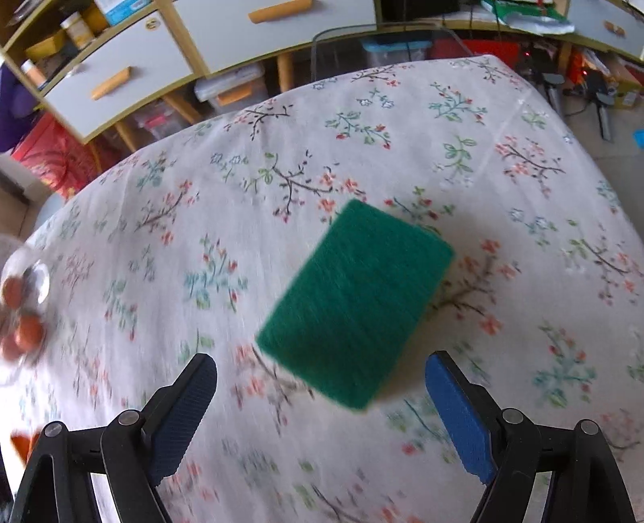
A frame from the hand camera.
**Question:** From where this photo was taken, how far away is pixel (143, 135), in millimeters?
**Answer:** around 616 mm

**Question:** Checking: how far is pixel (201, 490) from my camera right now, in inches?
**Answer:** around 5.0 in

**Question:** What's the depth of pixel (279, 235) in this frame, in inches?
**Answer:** around 6.4 in

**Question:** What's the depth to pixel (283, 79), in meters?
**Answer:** around 0.550 m

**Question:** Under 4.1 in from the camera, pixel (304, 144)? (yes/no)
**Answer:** no

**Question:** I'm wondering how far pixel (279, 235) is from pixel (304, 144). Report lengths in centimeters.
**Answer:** around 6.6 cm

